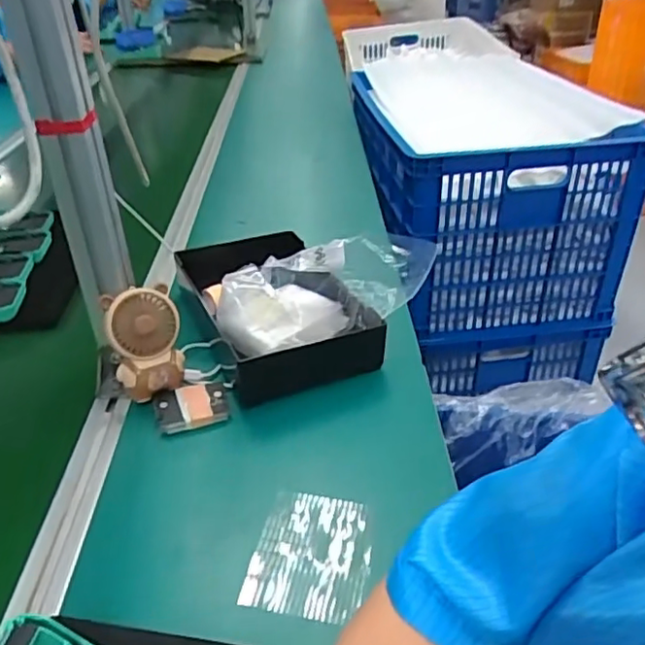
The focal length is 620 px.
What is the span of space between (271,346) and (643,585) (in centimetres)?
42.6

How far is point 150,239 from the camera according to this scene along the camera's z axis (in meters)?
0.785

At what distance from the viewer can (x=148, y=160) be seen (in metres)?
2.202

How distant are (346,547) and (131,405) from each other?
0.811ft

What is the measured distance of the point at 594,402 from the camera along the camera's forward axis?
2.536ft

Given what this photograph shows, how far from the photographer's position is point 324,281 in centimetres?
68.7

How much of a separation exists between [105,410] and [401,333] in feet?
0.980

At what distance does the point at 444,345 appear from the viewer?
119.7 centimetres

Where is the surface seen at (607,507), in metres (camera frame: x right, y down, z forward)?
(0.116, 0.075, 0.252)

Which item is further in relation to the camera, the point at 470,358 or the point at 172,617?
the point at 470,358

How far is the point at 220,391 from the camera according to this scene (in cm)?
60.5

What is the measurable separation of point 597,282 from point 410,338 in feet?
2.219

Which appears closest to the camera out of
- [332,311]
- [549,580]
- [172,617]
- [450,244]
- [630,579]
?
[630,579]

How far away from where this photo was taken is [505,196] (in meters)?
1.015

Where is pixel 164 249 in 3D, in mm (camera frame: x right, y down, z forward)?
(-193, -90, 758)

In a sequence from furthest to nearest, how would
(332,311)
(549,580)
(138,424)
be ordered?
(332,311) → (138,424) → (549,580)

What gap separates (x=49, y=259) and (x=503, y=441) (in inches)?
25.92

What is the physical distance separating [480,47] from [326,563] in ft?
5.538

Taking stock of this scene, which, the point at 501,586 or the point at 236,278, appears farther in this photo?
the point at 236,278

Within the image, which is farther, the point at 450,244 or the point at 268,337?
the point at 450,244

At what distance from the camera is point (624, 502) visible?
245 mm

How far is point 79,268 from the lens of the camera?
604 millimetres

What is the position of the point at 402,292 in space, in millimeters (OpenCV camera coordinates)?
(82, -30, 631)
